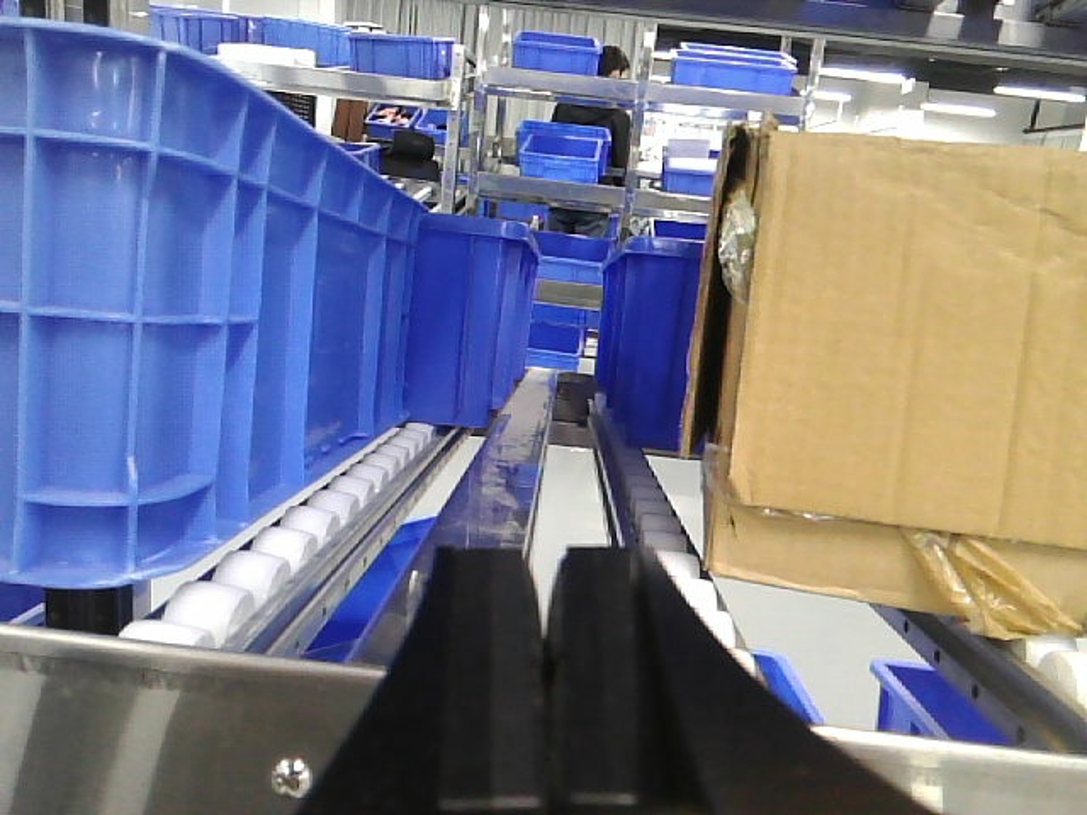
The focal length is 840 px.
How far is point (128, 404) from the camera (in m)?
0.255
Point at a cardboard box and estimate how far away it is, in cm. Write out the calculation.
Position in the image: (901, 376)
Edge pixels: (879, 603), (912, 142)
Size in the image = √((912 − 879)² + (603 − 142)²) = 462 px
Actual size ≈ 19.0 cm
Distance from the camera = focal length × actual size / size in the image = 840 × 19.0 / 462 = 34.5 cm
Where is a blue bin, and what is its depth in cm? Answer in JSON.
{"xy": [189, 306], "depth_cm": 27.4}
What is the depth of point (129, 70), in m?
0.238
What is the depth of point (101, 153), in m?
0.241
